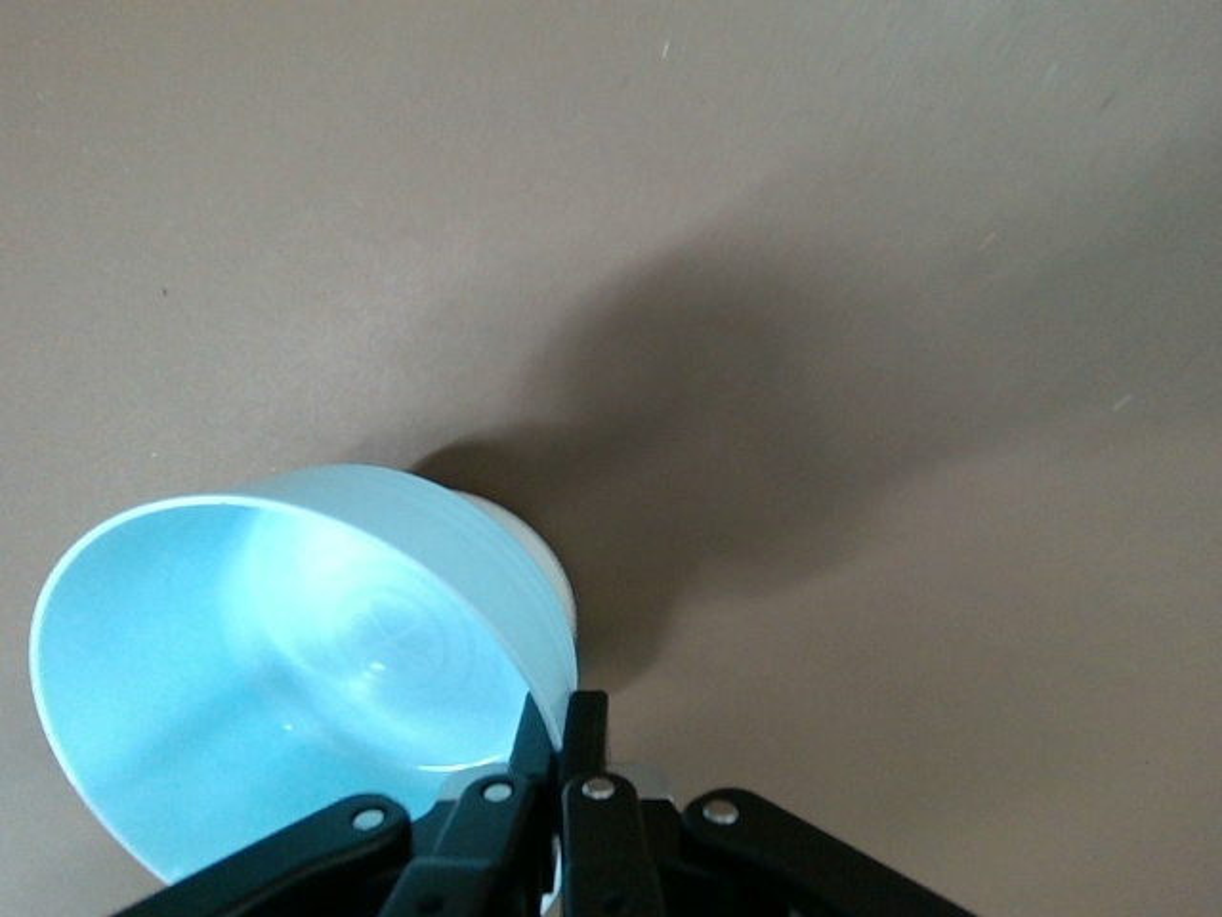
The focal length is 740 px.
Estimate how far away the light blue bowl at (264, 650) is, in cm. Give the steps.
Actual size ~ 15.3 cm
Edges: (42, 723), (567, 586)
Size in the image = sqrt((567 - 42)**2 + (723 - 586)**2) = 543 px
Distance from the camera = focal length * actual size / size in the image = 740 * 15.3 / 543 = 20.9 cm
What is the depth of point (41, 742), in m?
0.37
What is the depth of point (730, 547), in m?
0.26
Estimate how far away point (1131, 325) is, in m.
0.21
